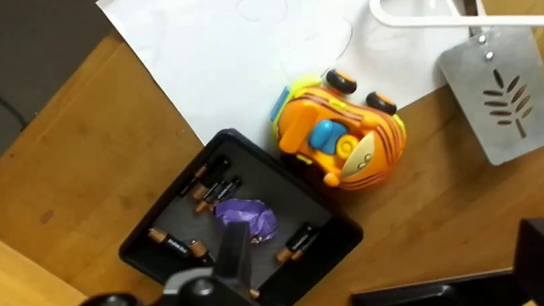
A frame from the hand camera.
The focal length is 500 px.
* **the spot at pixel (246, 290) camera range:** 13.2 centimeters.
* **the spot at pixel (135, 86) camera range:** 45.1 centimeters.
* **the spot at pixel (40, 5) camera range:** 117.9 centimeters.
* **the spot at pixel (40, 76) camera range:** 124.5 centimeters.
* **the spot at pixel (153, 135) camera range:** 47.1 centimeters.
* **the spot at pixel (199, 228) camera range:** 50.6 centimeters.
